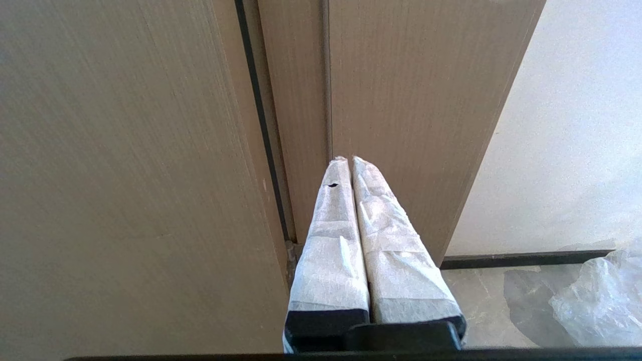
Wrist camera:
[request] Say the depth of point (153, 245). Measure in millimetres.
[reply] approx. 400 millimetres
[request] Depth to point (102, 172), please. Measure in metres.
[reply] approx. 0.313 metres
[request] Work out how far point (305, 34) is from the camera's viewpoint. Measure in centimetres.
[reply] approx. 29.6 centimetres
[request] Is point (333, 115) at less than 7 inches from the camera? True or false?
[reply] false
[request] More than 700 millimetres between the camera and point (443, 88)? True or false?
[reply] false
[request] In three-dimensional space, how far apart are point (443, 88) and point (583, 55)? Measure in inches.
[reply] approx. 12.4 inches
